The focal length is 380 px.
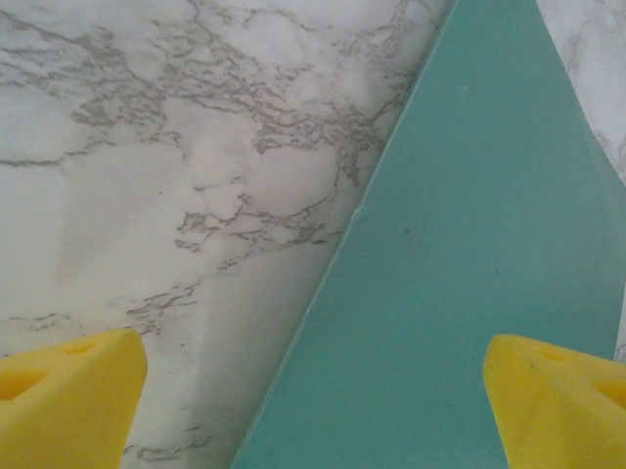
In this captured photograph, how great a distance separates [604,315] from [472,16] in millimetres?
209

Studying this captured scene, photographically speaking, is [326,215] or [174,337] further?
[326,215]

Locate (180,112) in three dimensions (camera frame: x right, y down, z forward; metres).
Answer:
(-0.040, -0.036, 0.115)

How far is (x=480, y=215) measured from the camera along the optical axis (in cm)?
17.2

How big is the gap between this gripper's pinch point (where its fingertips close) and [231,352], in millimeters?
34

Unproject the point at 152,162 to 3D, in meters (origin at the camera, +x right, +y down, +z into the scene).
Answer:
(-0.046, -0.020, 0.110)

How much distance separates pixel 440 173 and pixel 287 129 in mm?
66

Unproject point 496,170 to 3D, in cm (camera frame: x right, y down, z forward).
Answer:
(8.8, -3.0, 18.2)

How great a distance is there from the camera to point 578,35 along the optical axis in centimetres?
28.5

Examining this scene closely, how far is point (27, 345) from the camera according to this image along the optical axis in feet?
0.29

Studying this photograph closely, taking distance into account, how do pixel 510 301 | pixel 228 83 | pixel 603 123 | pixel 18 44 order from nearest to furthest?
pixel 18 44
pixel 228 83
pixel 510 301
pixel 603 123

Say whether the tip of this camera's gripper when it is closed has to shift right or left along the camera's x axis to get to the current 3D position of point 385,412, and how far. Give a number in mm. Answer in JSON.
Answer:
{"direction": "right", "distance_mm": 25}

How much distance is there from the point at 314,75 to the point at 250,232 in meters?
0.07

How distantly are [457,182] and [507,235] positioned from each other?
1.80 inches

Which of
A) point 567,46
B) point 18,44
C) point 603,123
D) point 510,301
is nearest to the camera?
point 18,44

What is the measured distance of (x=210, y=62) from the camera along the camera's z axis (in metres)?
0.12

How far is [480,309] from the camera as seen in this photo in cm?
16.9

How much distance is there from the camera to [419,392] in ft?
0.48

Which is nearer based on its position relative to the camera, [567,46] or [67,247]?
[67,247]

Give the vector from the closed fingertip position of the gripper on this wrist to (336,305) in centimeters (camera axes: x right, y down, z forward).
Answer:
(0.7, -0.6, 3.0)

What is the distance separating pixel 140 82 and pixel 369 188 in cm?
7.9

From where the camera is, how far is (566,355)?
7.8 centimetres

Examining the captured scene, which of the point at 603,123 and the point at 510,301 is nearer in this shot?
the point at 510,301

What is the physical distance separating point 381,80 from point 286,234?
0.276 ft

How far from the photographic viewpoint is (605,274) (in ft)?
0.84

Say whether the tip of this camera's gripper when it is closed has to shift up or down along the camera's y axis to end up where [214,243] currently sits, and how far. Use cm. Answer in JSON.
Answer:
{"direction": "up", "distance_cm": 2.6}

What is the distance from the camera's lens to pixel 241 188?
0.12 metres
